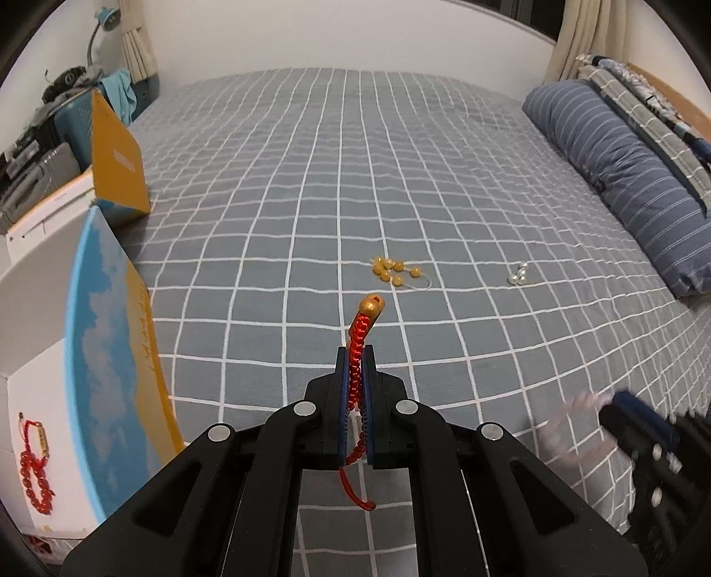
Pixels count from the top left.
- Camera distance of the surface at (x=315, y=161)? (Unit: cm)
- About 40.2 centimetres.
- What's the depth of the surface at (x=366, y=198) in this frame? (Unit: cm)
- About 34.2 centimetres.
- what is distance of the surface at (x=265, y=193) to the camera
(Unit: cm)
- About 33.9 centimetres.
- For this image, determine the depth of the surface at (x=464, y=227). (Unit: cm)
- About 32.0 centimetres.
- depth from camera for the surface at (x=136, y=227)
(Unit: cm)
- About 29.4 centimetres.
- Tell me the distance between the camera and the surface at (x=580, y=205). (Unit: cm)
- About 43.1 centimetres.
